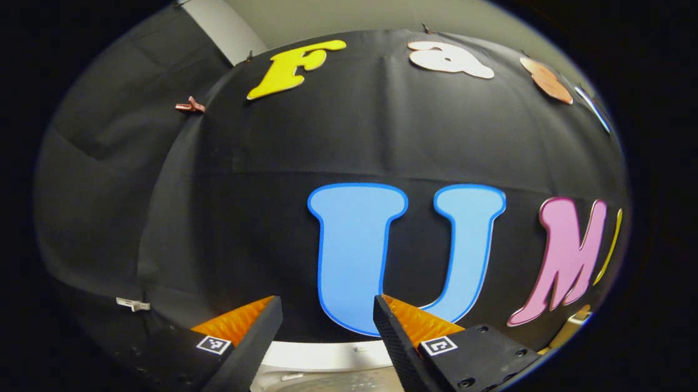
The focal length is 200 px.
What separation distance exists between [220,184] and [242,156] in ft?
0.31

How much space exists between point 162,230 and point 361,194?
0.51m

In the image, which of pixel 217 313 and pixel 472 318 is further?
pixel 217 313

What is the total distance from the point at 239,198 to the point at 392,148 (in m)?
0.34

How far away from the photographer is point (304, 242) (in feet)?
1.13

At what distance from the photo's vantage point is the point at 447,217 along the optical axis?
11.72 inches

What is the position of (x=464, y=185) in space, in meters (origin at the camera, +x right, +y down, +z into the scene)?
(0.198, -0.023, 0.301)

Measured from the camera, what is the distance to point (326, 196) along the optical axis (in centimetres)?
35.6

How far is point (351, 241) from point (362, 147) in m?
0.20

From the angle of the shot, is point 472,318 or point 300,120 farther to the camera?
point 300,120

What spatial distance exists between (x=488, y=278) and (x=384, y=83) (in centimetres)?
50.7

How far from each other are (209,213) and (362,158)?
0.38 m

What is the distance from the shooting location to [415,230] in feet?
1.01

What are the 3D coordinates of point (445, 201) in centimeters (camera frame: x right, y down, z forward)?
(16.0, 0.9, 30.5)

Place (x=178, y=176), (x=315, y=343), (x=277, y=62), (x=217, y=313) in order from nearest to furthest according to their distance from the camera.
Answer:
(x=315, y=343)
(x=217, y=313)
(x=178, y=176)
(x=277, y=62)

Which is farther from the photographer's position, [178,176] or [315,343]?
[178,176]

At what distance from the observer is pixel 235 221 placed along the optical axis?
0.39 meters

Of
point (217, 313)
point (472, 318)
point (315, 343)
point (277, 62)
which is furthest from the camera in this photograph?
point (277, 62)

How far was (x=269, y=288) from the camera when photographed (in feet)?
1.10

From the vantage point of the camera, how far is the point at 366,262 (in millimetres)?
309

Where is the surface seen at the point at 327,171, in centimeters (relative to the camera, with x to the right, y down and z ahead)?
(-3.9, -5.2, 37.1)

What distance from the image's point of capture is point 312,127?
411 mm

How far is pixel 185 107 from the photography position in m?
0.43
